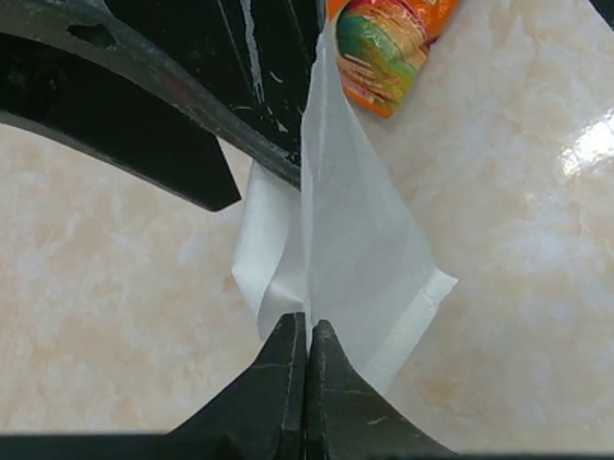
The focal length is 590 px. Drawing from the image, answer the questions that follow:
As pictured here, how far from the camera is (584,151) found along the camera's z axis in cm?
31.7

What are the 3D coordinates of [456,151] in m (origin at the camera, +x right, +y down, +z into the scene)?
(0.088, -0.046, 0.352)

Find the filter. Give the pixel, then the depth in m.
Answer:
(356,230), 0.169 m

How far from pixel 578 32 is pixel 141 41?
0.288m

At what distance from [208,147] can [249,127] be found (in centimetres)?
6.7

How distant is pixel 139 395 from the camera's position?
439mm

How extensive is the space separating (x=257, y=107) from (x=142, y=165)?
0.063 meters

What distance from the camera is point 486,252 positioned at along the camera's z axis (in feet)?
1.089

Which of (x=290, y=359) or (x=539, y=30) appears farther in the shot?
(x=539, y=30)

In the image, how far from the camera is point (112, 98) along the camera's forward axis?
18.4 centimetres

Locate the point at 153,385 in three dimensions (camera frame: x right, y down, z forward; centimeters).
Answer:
(-11.5, 11.7, 43.5)

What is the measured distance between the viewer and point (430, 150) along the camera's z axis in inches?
14.19

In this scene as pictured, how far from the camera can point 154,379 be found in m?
0.435

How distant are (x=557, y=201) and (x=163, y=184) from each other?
0.719 feet

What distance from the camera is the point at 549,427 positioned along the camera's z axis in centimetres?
29.8

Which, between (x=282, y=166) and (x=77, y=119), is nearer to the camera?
(x=282, y=166)

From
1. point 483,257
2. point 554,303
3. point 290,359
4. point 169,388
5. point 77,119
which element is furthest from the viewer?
point 169,388

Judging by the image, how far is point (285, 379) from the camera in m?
0.100
